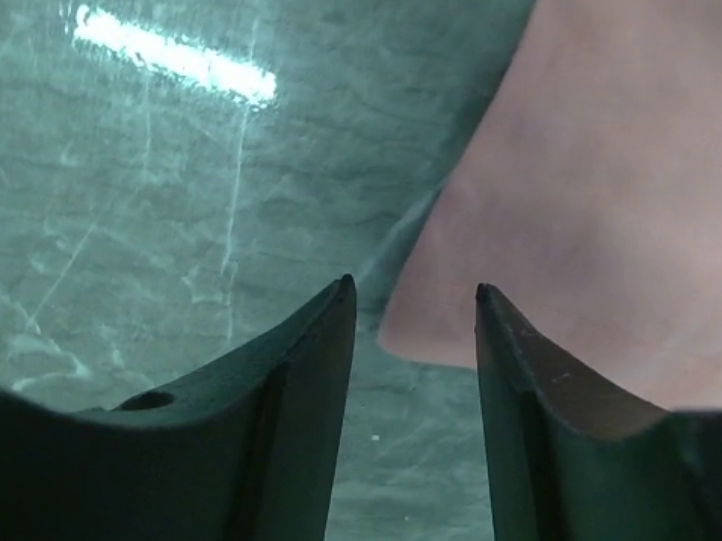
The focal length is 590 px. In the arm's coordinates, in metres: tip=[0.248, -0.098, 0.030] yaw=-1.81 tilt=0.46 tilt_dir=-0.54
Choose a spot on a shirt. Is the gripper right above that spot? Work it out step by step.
Shirt: pixel (681, 160)
Spot straight below the gripper: (405, 251)
Gap right in the picture: about 0.078 m
Gap up in the picture: about 0.025 m
Picture right, in the arm's axes = (cos(yaw), sin(yaw)) = (cos(-1.81), sin(-1.81)) = (-0.237, -0.972)
Picture up, in the arm's axes = (-sin(yaw), cos(yaw)) = (0.972, -0.237)
Move = gap right * picture right + gap up * picture up = 0.078 * (-0.237, -0.972) + 0.025 * (0.972, -0.237) = (0.006, -0.082) m
Target = tip + move = (0.248, -0.098) + (0.006, -0.082) = (0.254, -0.180) m
Distance to move = sqrt(0.006^2 + (-0.082)^2) = 0.082 m
Lined up (within 0.02 m)? 0.082 >= 0.02, so no
